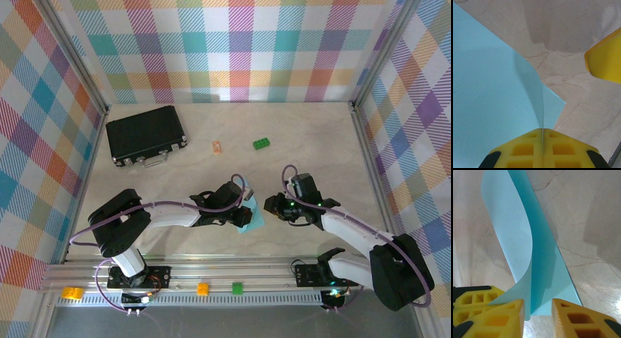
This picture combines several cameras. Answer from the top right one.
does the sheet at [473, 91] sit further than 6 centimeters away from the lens yes
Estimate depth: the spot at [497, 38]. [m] 0.123 meters
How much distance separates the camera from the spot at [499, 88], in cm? 12.0 centimeters
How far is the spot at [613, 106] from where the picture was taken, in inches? 7.6 inches
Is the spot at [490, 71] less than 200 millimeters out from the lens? yes
